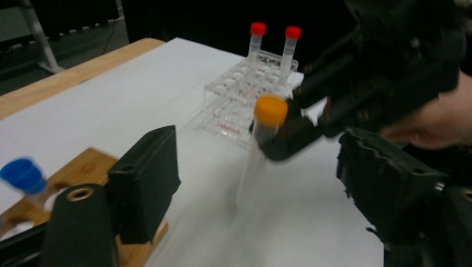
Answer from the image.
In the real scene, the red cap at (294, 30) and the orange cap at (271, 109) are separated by 25 centimetres, point to point.
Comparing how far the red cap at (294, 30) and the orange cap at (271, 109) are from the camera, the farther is the red cap.
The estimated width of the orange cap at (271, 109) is 2 centimetres.
